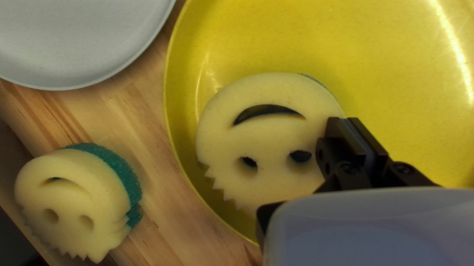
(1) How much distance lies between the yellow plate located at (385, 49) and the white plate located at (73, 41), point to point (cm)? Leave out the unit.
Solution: 24.3
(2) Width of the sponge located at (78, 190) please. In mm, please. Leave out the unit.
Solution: 99
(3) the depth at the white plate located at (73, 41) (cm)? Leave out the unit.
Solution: 22.0
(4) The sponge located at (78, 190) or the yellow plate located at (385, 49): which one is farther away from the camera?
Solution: sponge
